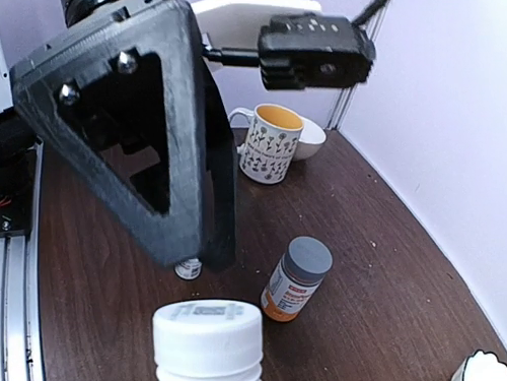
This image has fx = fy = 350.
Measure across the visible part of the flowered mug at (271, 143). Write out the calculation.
True span ~ 14.0 cm
Edges: (264, 104), (279, 182)
Apparent span = sqrt((279 - 264)**2 + (182 - 104)**2) = 79 px
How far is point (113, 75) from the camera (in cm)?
9.9
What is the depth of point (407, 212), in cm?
63.7
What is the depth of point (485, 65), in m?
0.445
